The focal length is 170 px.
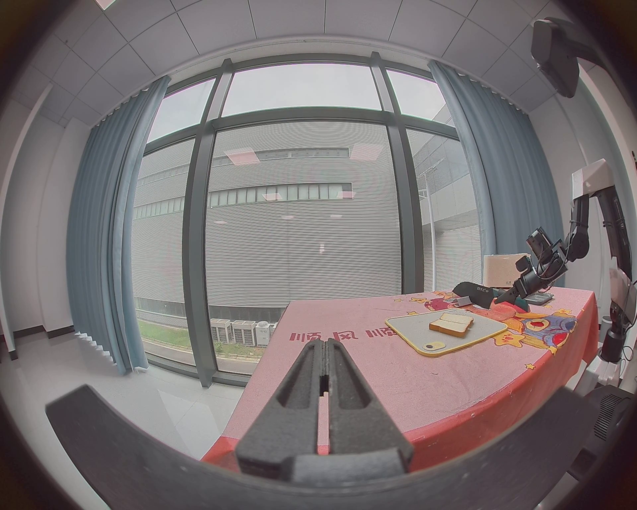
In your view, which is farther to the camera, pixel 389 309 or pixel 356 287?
pixel 356 287

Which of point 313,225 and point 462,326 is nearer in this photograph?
point 462,326

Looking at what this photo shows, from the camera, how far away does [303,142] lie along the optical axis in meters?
1.147

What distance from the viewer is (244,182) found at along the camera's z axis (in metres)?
1.140

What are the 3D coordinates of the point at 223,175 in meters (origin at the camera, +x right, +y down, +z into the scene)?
(-0.714, -0.591, 1.139)

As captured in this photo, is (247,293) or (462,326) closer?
(462,326)

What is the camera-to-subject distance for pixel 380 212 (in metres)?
1.156

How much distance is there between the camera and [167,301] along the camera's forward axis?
1.072 metres

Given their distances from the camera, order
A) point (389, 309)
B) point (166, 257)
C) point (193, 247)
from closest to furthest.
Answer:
point (389, 309) < point (193, 247) < point (166, 257)

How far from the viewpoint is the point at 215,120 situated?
1064 millimetres

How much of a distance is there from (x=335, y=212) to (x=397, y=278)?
63.3 centimetres

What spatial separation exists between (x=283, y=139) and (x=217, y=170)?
1.830 ft

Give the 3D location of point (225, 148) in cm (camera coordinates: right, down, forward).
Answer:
(-74.1, -84.1, 114.0)

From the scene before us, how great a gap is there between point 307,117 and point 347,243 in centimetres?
101.1

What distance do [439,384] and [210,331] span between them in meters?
1.415

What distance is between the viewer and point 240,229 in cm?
113.8

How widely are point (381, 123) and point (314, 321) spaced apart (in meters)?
1.516

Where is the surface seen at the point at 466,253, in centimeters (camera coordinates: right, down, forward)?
(117.7, -0.5, 111.6)

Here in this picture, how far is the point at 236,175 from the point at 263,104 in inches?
27.40

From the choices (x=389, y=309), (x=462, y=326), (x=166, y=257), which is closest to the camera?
(x=462, y=326)

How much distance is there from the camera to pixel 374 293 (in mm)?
1144

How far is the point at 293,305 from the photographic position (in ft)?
1.992

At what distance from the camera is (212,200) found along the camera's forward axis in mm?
1138
